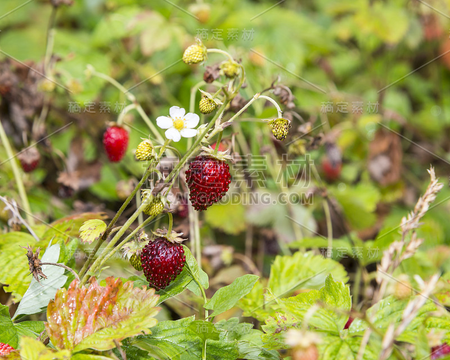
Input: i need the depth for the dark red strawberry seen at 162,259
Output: 191 mm
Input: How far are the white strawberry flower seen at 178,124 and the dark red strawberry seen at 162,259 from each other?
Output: 45 mm
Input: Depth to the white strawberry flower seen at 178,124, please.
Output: 196 mm
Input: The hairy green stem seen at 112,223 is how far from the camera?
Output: 195 mm
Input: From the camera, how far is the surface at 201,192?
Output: 196 mm
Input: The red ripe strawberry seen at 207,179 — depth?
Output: 193 mm
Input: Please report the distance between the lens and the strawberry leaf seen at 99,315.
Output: 187 mm
